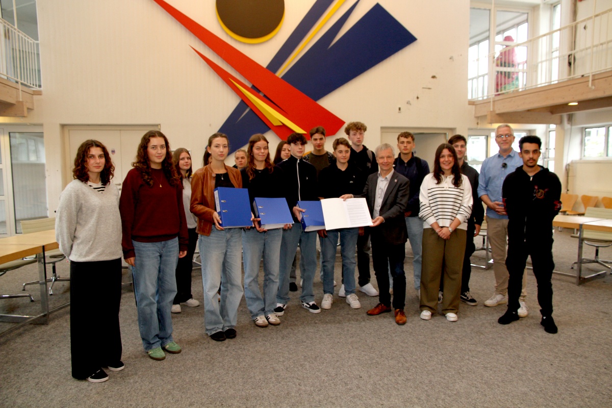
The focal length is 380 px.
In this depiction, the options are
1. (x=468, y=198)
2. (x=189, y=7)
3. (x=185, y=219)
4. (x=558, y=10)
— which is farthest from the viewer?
(x=558, y=10)

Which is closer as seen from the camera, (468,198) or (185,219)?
(185,219)

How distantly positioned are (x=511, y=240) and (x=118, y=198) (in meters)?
3.00

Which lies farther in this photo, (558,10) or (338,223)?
(558,10)

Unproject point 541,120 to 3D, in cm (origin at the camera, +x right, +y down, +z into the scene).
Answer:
(503, -179, 816)

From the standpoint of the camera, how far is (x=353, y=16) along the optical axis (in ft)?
23.7

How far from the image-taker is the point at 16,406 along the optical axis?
2100mm

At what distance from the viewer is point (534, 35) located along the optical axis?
29.6ft

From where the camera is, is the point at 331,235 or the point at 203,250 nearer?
the point at 203,250

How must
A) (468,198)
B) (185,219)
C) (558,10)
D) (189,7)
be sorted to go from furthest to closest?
(558,10), (189,7), (468,198), (185,219)

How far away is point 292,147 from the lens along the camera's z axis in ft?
10.5

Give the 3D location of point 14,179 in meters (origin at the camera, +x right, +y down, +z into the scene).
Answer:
(-5.13, -0.43, 6.73)

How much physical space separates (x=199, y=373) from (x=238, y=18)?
617 cm

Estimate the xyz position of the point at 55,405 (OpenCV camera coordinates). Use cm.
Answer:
(-138, 111, 210)

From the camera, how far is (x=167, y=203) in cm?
250

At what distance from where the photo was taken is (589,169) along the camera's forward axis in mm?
8227

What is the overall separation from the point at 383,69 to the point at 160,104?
420cm

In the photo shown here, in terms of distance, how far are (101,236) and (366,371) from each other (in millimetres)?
1828

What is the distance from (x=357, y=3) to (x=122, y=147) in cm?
506

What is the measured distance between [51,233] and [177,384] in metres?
2.56

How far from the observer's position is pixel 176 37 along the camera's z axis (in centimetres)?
666

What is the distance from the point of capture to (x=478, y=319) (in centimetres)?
327

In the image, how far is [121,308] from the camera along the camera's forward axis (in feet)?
11.8
